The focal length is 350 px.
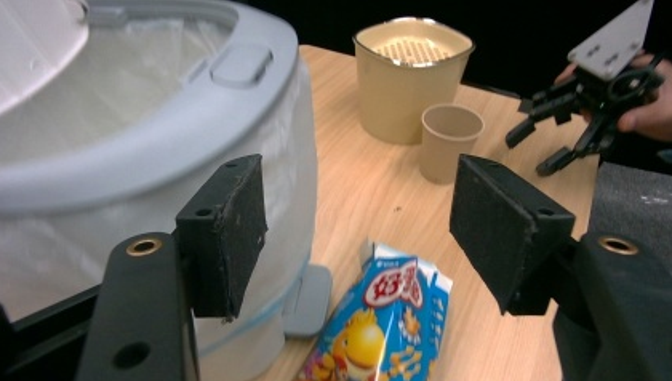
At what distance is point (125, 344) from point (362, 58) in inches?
18.46

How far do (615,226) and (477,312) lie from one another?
4.026ft

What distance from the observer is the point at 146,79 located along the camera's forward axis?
266 mm

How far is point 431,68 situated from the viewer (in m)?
0.42

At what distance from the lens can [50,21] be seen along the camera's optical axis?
216 millimetres

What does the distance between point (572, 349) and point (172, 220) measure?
113mm

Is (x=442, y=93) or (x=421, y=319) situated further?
(x=442, y=93)

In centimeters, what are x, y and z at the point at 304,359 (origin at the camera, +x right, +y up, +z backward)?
(-2.8, -14.9, -30.6)

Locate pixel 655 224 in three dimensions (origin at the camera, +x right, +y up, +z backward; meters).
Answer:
(1.126, -0.121, -1.215)

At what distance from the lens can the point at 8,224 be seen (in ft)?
0.36

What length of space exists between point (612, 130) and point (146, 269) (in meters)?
0.46

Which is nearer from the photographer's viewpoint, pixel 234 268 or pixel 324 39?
pixel 234 268

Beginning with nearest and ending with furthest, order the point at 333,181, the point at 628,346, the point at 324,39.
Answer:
the point at 628,346, the point at 333,181, the point at 324,39

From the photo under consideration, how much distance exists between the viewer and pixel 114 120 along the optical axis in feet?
0.90

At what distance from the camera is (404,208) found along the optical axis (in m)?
0.43

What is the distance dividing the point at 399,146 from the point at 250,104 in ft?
1.29

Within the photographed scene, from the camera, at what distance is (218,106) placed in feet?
0.45

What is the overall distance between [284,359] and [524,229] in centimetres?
28.7

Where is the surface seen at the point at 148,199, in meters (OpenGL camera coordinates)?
(-0.062, -0.003, -0.115)

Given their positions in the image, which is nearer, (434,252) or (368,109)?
(434,252)

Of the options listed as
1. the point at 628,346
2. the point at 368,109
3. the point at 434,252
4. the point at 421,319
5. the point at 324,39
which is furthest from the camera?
the point at 324,39

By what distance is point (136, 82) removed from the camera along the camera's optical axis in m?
0.27

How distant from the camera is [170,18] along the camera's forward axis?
0.24m
